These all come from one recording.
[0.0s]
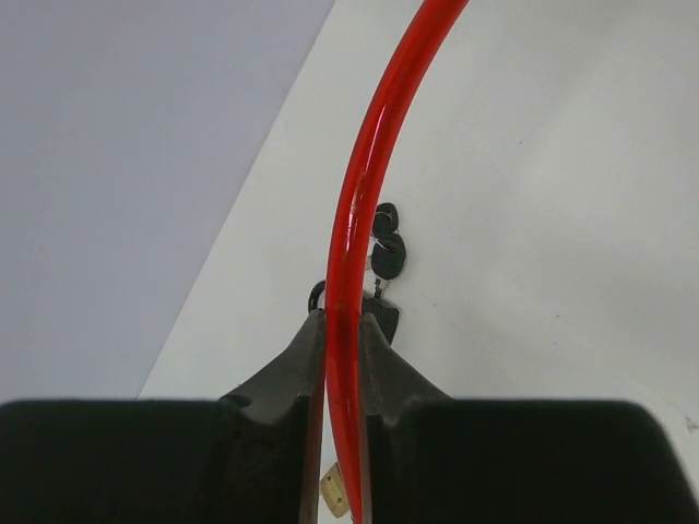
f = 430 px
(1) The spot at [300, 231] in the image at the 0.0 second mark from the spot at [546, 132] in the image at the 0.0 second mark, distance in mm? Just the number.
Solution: 228
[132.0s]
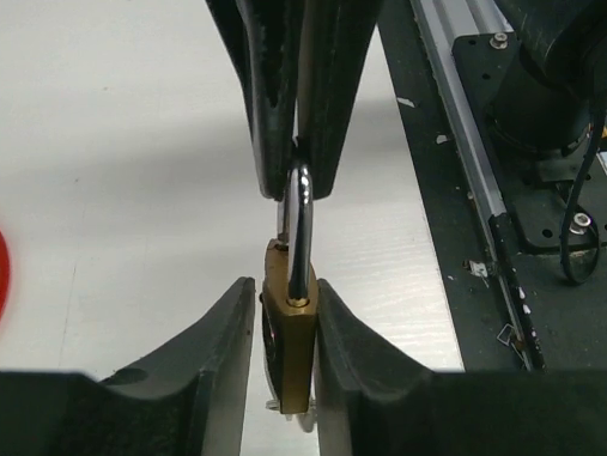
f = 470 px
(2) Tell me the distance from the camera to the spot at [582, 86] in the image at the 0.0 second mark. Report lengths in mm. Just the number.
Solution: 245
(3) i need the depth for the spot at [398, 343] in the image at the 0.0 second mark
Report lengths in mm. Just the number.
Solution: 308
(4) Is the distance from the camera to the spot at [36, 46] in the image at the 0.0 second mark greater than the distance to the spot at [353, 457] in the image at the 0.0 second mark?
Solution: Yes
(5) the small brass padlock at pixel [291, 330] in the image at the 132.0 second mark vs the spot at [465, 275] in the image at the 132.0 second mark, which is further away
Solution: spot at [465, 275] in the image at the 132.0 second mark
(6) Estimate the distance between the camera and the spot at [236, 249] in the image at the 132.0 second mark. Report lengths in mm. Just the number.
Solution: 308
